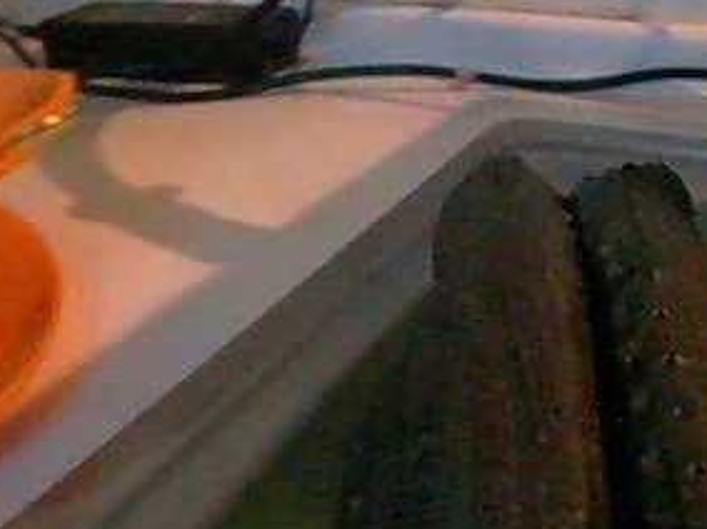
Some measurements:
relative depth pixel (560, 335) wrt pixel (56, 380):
-0.224m
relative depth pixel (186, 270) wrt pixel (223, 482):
0.098m
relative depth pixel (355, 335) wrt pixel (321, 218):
-0.076m
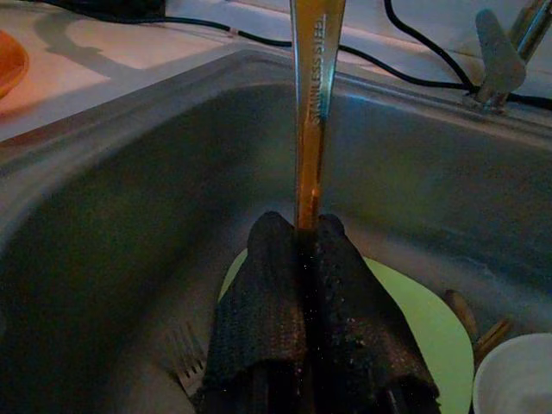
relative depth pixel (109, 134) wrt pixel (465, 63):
-0.165m
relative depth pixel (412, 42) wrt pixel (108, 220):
0.179m
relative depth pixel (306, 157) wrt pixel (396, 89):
-0.263m
